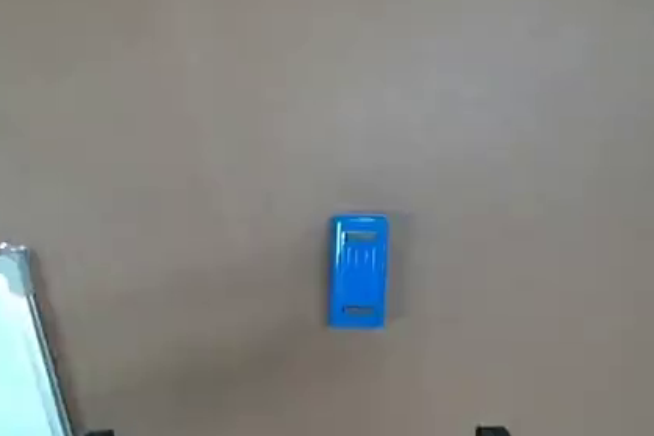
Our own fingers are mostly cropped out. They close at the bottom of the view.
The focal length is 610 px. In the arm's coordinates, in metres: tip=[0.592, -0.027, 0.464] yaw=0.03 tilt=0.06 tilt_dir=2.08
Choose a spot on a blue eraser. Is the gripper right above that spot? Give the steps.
Blue eraser: at (359, 236)
Going straight down, the gripper lands at: (340, 249)
Gap right in the picture ≈ 0.018 m
Gap up in the picture ≈ 0.012 m
Picture right, in the arm's axes = (cos(yaw), sin(yaw)) = (cos(0.03), sin(0.03)) = (1.000, 0.030)
Picture up, in the arm's axes = (-sin(yaw), cos(yaw)) = (-0.030, 1.000)
Move = gap right * picture right + gap up * picture up = 0.018 * (1.000, 0.030) + 0.012 * (-0.030, 1.000) = (0.018, 0.013) m
New position = tip + move = (0.592, -0.027) + (0.018, 0.013) = (0.610, -0.014) m
Length of the move = sqrt(0.018^2 + 0.013^2) = 0.022 m
Lined up (within 0.02 m)? 0.022 >= 0.02, so no
